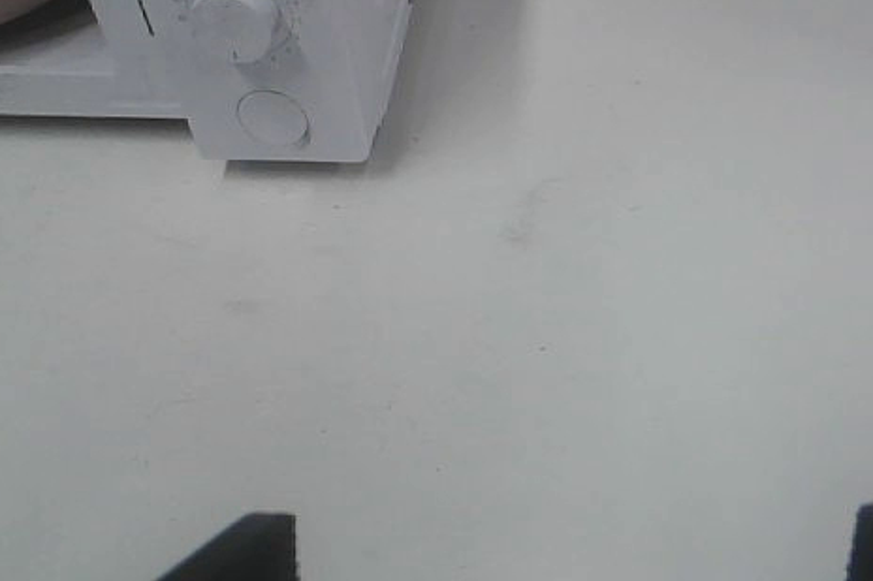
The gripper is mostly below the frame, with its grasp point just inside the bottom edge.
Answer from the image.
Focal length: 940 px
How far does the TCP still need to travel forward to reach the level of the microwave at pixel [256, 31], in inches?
14.4 inches along the approach axis.
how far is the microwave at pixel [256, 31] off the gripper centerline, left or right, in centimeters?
13.9 centimeters to the left, more or less.
